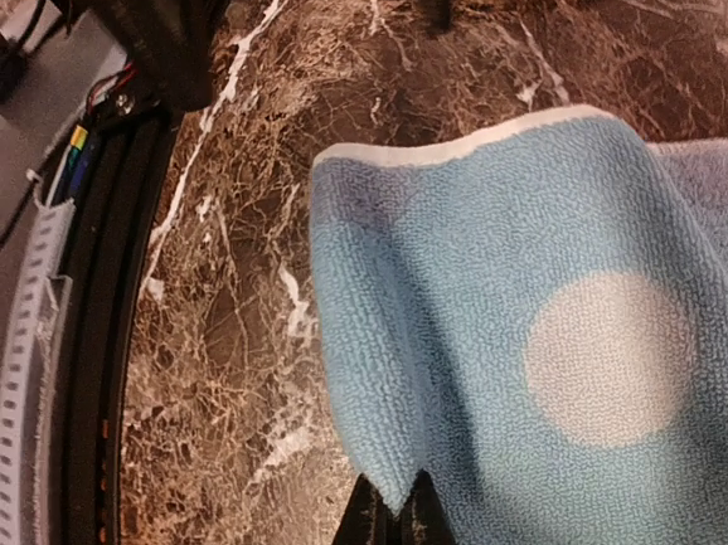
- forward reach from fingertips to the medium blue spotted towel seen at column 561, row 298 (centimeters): 2.8
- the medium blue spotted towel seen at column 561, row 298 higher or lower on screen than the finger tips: higher
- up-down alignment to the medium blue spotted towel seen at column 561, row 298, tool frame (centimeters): up 3.6
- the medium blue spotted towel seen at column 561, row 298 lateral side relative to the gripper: right
